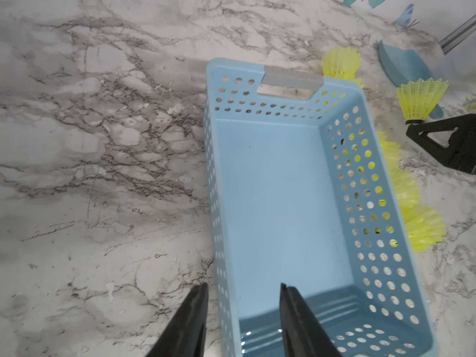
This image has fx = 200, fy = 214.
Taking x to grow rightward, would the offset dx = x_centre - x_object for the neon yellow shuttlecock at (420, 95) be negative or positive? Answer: negative
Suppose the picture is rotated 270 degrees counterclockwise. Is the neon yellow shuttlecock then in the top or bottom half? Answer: bottom
